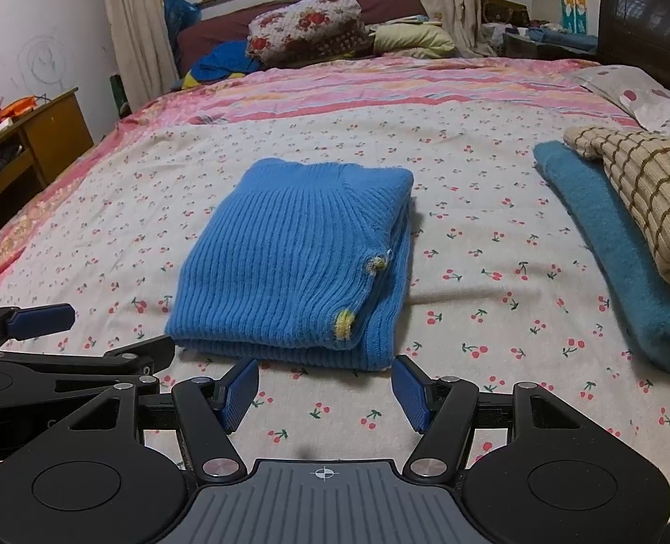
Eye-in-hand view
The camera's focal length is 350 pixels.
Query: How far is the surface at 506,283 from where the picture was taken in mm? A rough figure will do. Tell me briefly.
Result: Roughly 268 mm from the viewpoint.
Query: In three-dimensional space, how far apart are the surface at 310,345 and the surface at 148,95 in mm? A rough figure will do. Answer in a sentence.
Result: I get 2463 mm.
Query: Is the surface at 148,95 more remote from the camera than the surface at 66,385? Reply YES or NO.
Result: YES.
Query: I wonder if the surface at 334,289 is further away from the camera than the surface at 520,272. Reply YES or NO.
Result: NO.
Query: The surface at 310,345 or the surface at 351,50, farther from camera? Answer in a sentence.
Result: The farther one is the surface at 351,50.
